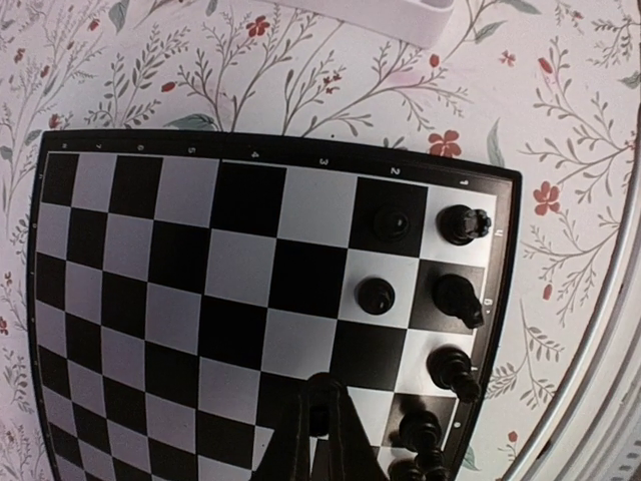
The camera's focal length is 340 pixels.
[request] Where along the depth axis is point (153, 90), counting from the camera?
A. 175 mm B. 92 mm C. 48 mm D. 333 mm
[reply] A.
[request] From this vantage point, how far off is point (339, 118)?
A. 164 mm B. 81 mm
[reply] A.
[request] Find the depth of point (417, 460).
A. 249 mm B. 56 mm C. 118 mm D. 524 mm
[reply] C.
